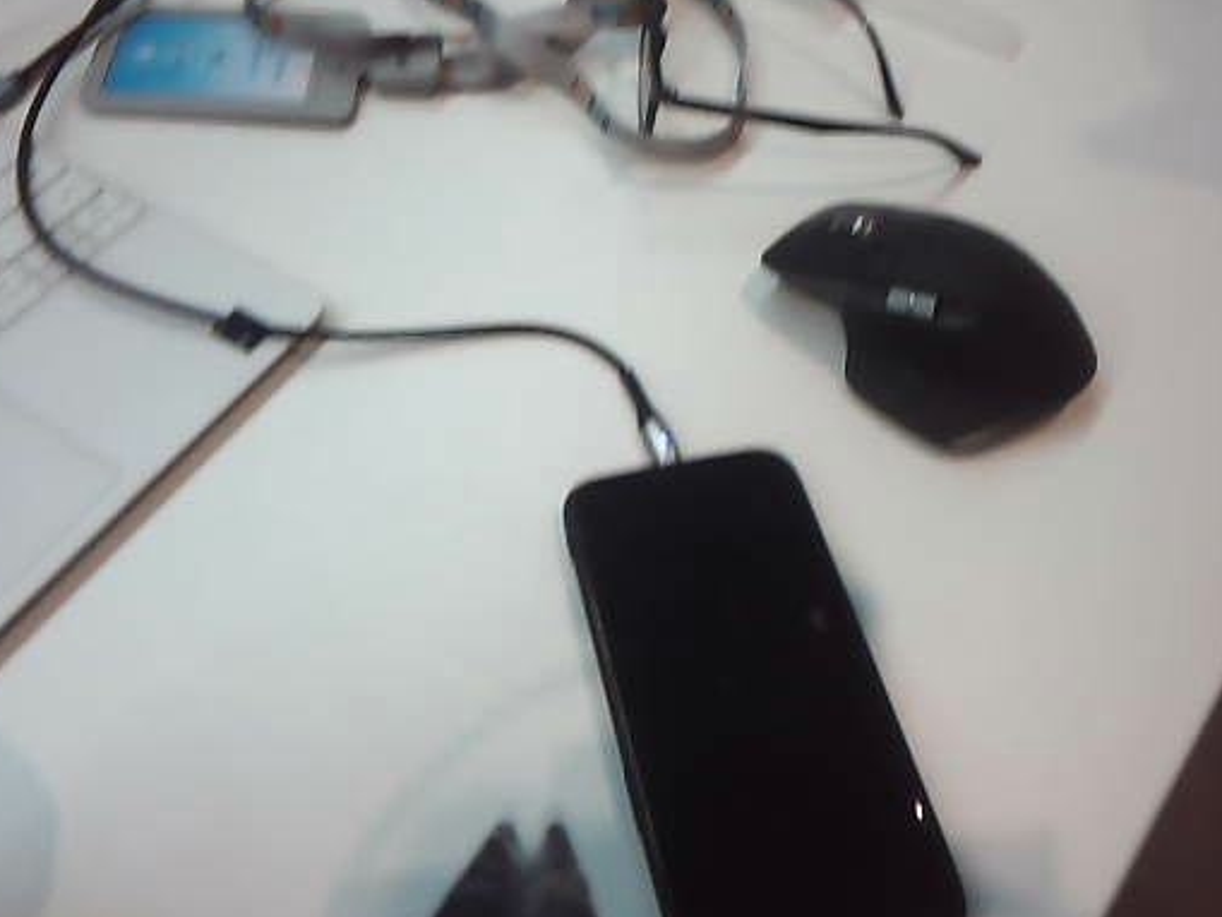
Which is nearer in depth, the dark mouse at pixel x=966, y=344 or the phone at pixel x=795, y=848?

The phone

